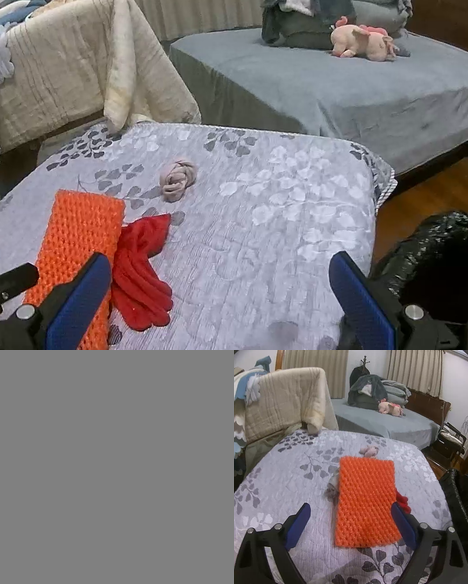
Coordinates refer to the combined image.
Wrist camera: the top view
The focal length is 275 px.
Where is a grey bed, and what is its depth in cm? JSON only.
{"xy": [353, 89], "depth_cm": 67.2}
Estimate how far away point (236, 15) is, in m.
2.31
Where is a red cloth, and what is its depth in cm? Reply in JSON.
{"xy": [141, 268], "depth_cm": 22.8}
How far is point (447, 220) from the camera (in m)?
0.20
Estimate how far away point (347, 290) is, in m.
0.09
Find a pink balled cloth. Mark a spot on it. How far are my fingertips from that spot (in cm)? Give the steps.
Where the fingertips would meet: pixel (222, 256), depth ~ 12.9 cm
Pink balled cloth: pixel (179, 177), depth ~ 33.5 cm
Ahead = object depth - fingertip depth = 33.5 - 12.9 = 20.6 cm
Right of the fingertips ~ -5.2 cm
Down from the fingertips ~ -4.2 cm
Straight-line distance = sqrt(ahead**2 + right**2 + down**2) = sqrt(20.6**2 + (-5.2)**2 + (-4.2)**2) = 21.7 cm
